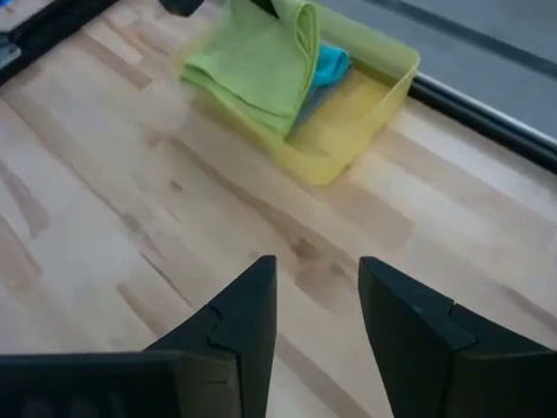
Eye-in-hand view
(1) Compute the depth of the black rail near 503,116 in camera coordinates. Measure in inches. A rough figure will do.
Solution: around 17 inches
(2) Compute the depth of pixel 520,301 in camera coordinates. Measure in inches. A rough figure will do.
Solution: around 14 inches
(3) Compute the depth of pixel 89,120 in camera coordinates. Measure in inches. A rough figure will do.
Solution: around 21 inches
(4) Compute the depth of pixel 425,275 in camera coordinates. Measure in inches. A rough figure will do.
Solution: around 15 inches
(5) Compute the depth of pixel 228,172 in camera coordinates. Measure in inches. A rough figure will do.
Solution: around 18 inches
